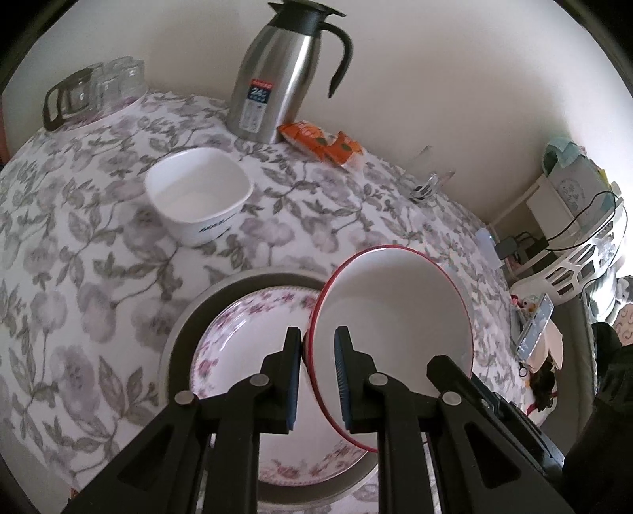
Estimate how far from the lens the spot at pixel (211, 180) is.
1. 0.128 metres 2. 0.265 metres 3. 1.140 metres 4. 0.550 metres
2.
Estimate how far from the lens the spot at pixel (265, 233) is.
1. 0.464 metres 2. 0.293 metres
2.
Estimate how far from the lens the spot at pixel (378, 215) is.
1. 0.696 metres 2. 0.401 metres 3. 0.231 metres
2.
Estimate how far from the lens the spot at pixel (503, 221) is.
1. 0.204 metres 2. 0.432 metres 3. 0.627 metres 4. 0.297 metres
3.
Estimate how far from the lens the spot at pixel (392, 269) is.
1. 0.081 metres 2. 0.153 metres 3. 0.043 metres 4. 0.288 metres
2.
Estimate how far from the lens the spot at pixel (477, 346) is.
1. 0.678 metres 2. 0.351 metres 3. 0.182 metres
2.
